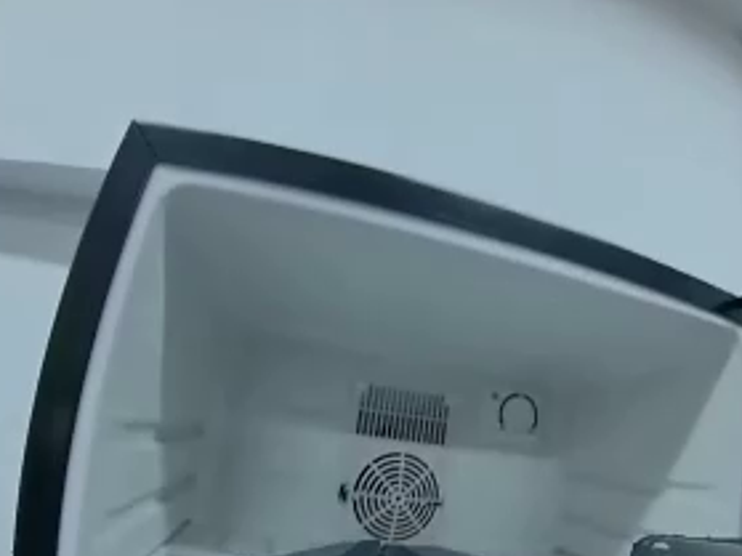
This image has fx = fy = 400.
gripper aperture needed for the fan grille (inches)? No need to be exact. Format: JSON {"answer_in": 3}
